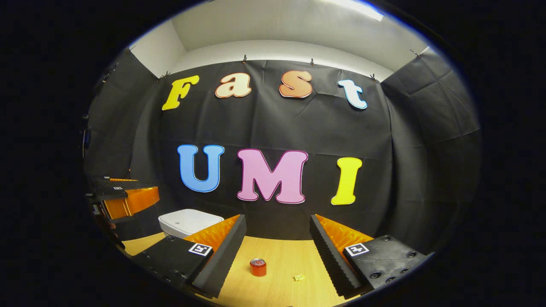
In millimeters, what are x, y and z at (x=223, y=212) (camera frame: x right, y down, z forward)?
(-292, 363, 689)

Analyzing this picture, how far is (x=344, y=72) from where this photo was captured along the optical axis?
70.5 centimetres

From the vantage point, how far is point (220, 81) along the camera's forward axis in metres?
0.691

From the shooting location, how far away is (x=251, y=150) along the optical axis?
0.668 m

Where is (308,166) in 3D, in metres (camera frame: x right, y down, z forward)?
(0.170, 0.050, 0.665)

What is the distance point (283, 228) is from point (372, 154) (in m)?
0.722

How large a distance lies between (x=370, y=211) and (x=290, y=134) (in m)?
0.754

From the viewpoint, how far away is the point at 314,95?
0.680 meters

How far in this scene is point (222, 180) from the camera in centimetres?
68.4

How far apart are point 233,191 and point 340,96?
0.884 m

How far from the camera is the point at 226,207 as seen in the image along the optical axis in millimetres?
688

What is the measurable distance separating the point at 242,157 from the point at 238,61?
0.798 m

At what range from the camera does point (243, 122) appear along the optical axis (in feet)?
2.238

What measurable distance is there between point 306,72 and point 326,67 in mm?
191

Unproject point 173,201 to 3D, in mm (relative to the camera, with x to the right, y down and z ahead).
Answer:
(-633, 317, 634)

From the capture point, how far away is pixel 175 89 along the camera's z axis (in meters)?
0.659

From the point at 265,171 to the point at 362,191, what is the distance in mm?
587

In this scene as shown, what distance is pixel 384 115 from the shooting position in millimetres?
664
